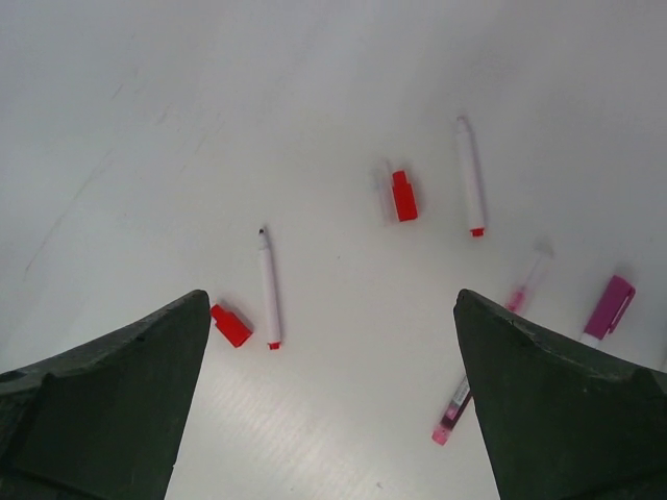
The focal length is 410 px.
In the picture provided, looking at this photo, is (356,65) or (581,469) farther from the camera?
(356,65)

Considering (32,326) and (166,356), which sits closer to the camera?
(166,356)

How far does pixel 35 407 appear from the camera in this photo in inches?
2.45

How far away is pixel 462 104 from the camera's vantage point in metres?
0.284

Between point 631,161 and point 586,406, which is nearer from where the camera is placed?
point 586,406

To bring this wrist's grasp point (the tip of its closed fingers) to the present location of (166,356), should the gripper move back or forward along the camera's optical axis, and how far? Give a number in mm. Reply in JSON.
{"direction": "back", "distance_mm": 40}

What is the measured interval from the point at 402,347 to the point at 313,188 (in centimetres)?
12.9

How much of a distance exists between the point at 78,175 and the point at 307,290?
0.213 meters

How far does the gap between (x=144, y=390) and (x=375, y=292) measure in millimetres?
199

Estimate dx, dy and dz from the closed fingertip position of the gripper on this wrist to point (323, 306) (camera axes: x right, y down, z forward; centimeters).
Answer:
(-0.7, 2.3, 13.8)

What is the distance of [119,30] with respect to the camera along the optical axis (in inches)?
13.17

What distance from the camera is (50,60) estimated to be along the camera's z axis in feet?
1.125

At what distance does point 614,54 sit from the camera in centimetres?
27.0

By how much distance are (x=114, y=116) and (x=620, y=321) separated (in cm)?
40.0

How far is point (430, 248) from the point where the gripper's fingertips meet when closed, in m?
0.147

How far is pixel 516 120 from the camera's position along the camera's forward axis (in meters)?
0.277

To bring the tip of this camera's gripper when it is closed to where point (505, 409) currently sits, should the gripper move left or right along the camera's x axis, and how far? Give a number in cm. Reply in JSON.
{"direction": "right", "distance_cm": 4.6}

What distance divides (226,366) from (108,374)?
22.4cm

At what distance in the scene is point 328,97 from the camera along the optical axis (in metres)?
0.300

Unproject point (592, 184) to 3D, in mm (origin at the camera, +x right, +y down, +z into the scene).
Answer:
(168, -43, 266)

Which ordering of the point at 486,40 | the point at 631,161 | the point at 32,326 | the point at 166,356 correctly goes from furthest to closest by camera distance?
the point at 32,326
the point at 486,40
the point at 631,161
the point at 166,356

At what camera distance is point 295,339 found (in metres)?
0.289

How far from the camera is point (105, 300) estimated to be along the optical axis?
31.6 cm

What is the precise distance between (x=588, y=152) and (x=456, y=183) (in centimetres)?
8.7

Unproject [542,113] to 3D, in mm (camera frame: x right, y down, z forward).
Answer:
(140, -93, 275)

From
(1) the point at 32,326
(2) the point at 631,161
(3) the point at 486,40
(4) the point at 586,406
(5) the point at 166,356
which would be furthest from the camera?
(1) the point at 32,326

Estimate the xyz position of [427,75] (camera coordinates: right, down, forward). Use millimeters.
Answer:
(65, -125, 289)
